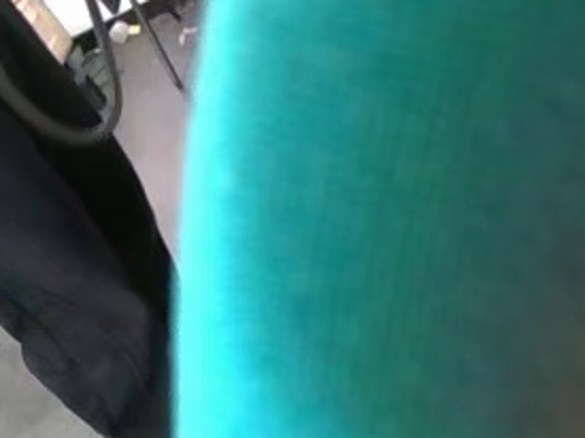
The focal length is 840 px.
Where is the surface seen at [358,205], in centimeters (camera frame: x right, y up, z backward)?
(0.4, 0.1, -5.0)

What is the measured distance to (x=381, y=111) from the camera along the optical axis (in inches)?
1.91

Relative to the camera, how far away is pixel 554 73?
4.7 centimetres

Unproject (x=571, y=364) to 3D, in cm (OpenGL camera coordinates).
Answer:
(1.8, -0.9, -5.3)

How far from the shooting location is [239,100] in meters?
0.06

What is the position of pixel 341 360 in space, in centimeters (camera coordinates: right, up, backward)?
(0.3, -0.9, -5.2)

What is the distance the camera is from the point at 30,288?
0.94 metres

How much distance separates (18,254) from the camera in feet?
2.99

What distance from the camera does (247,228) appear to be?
53 millimetres

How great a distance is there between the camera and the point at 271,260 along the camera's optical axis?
52mm

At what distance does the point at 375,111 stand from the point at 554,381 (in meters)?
0.02

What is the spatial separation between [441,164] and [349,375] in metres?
0.01

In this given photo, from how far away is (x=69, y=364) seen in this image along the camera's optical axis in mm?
1015

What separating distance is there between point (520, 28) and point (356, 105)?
0.034ft

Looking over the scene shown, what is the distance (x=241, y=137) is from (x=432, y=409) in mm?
21

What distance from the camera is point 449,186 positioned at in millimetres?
49
